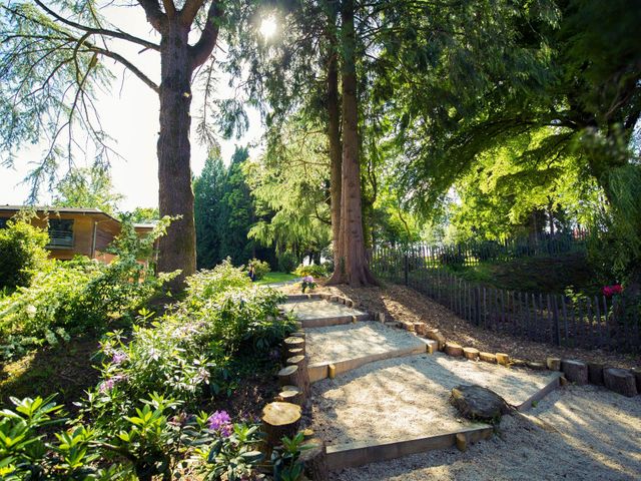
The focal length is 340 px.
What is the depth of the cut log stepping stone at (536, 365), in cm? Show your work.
Opposite edges: (524, 364), (546, 367)
Physical span ≈ 31.4 cm
Span in the image = sqrt((546 - 524)^2 + (367 - 364)^2) = 22 px
Depth = focal length * physical span / span in the image = 340 * 31.4 / 22 = 485.3 cm
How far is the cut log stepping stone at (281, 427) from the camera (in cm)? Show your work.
Opposite edges: (269, 402), (269, 452)
Physical span ≈ 33.1 cm
Span in the image = 452 - 402 = 50 px
Depth = focal length * physical span / span in the image = 340 * 33.1 / 50 = 225.1 cm
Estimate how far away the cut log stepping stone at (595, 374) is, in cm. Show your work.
Opposite edges: (595, 362), (595, 385)
Physical span ≈ 31.5 cm
Span in the image = 385 - 362 = 23 px
Depth = focal length * physical span / span in the image = 340 * 31.5 / 23 = 465.7 cm
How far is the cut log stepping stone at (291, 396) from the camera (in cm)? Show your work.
Opposite edges: (278, 393), (303, 398)
Physical span ≈ 21.3 cm
Span in the image = sqrt((303 - 278)^2 + (398 - 393)^2) = 25 px
Depth = focal length * physical span / span in the image = 340 * 21.3 / 25 = 289.7 cm
